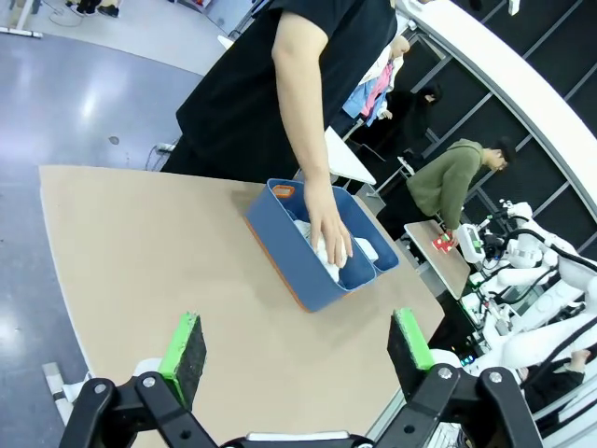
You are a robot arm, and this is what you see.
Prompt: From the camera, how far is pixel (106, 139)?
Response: About 175.0 centimeters.

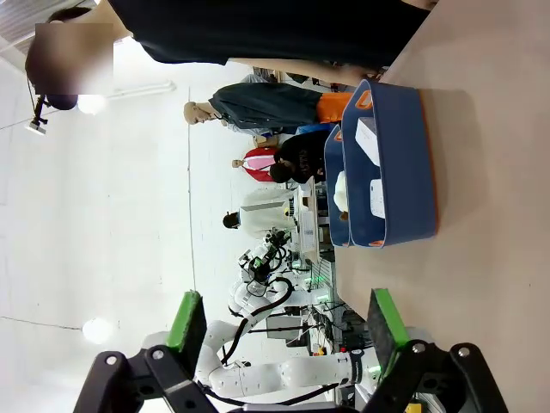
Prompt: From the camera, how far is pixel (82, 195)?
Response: About 481.8 centimeters.

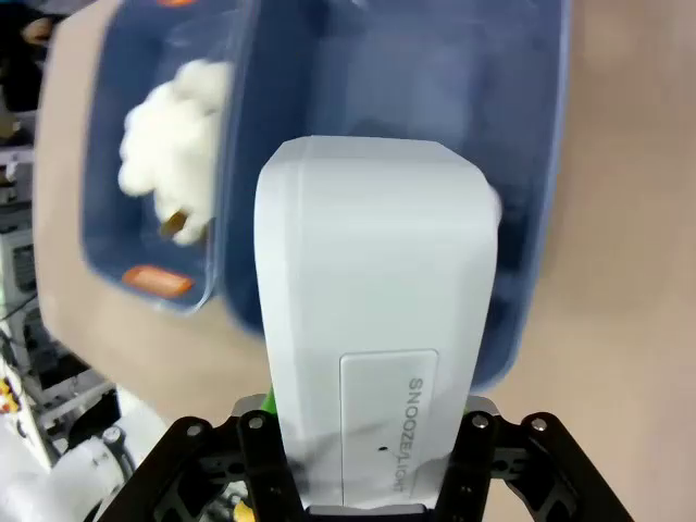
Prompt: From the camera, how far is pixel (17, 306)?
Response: About 119.6 centimeters.

